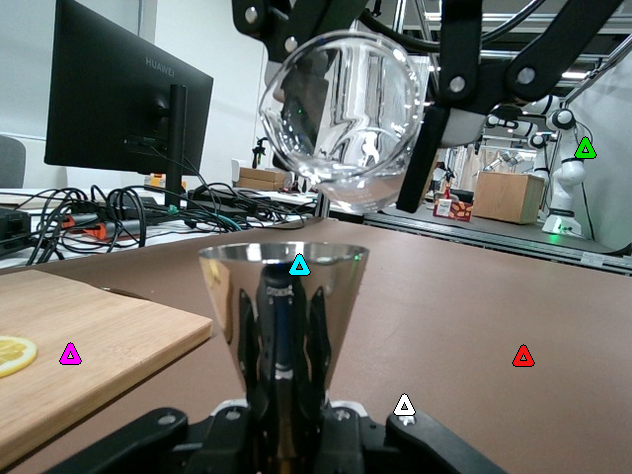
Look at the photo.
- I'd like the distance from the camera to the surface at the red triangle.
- approx. 42.4 centimeters
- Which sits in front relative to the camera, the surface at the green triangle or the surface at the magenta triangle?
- the surface at the magenta triangle
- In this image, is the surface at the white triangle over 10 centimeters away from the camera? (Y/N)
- Y
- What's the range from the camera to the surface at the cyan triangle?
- approx. 8.6 centimeters
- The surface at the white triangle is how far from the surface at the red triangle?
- approx. 20.6 centimeters
